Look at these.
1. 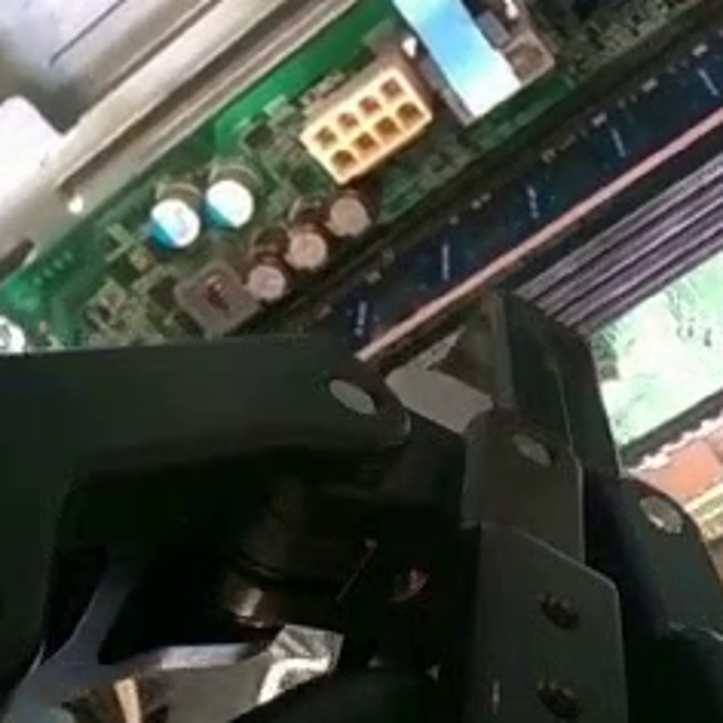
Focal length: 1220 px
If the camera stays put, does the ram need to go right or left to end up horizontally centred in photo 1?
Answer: left
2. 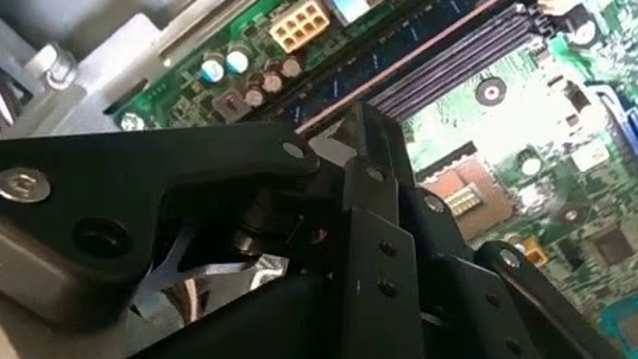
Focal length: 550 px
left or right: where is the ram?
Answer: right
